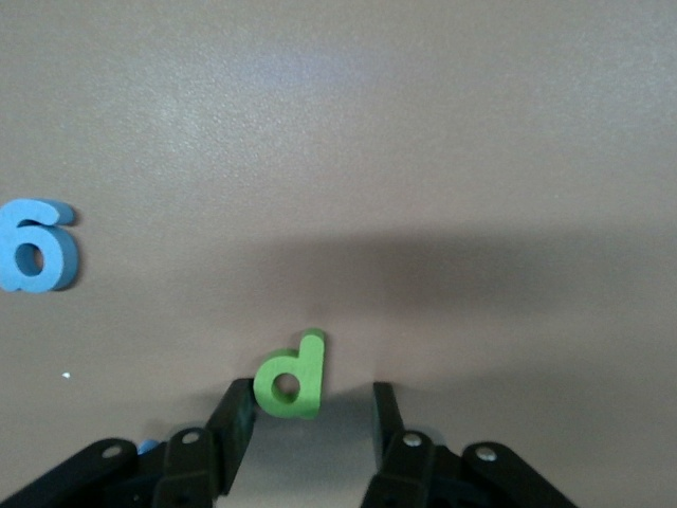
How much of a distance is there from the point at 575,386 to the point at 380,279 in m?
0.085

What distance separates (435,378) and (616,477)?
8.2 centimetres

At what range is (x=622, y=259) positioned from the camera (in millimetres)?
146

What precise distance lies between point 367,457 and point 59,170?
15.7 centimetres

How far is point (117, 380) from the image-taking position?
157mm

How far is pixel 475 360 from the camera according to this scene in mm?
152

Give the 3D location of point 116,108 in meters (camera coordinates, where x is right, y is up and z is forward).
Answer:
(-0.079, 0.052, 0.142)

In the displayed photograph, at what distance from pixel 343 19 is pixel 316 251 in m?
0.079

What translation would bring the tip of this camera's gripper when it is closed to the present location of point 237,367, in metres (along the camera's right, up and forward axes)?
(-0.028, 0.017, -0.009)

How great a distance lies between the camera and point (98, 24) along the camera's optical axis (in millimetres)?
139

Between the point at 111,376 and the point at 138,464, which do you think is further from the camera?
the point at 111,376

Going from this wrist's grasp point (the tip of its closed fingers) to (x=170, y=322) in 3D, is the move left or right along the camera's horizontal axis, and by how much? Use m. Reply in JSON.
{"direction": "left", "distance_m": 0.053}

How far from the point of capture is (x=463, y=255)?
0.481 ft

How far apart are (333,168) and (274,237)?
3.2 cm

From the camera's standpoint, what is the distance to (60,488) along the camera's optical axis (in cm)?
9.6

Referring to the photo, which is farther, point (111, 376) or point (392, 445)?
point (111, 376)

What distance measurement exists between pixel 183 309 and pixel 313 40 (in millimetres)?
106

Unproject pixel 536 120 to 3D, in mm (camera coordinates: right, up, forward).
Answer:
(67, 46, 139)

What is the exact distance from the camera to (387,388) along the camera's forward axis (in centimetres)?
14.8

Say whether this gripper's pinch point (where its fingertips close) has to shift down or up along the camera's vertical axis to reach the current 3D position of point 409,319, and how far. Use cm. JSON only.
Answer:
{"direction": "up", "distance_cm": 3.7}

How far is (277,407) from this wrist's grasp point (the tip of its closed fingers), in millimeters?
21

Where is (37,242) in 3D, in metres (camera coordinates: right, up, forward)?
(-0.105, 0.004, 0.140)

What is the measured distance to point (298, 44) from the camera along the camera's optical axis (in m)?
0.138

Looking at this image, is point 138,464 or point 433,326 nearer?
point 138,464

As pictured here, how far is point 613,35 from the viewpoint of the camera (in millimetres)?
135
